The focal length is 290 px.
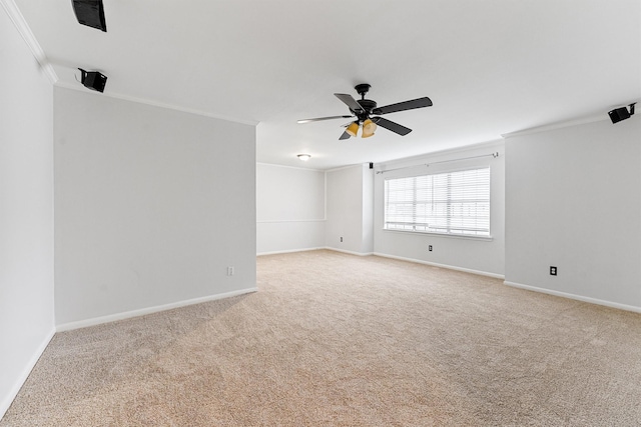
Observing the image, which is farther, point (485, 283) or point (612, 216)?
point (485, 283)

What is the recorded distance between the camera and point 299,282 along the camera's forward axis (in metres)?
4.82

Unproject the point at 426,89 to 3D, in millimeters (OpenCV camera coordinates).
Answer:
(1055, -1240, 2926)

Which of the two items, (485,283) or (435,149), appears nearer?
(485,283)

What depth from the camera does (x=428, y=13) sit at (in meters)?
1.79

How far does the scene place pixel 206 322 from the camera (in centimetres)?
312

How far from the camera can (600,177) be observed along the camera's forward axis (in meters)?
3.73

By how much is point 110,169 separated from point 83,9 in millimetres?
1883

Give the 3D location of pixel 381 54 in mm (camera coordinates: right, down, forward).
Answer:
(468, -1230, 2264)

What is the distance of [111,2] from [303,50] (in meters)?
1.20

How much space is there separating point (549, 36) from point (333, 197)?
6501mm

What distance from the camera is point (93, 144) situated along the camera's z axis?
3.02 metres

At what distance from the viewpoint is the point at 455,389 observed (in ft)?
6.57

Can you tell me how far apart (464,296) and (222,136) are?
3944 mm

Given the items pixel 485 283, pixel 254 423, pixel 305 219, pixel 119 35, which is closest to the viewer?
pixel 254 423

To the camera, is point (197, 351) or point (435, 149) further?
point (435, 149)

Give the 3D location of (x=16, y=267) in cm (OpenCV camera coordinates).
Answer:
(-205, 36, 198)

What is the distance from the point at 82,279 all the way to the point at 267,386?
7.55 ft

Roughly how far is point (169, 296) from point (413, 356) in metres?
2.78

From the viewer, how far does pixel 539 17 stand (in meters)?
1.82

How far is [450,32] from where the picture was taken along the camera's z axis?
78.1 inches

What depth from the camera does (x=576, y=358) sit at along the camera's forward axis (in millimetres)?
2410

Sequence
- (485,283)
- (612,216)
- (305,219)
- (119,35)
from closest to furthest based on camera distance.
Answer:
(119,35) → (612,216) → (485,283) → (305,219)
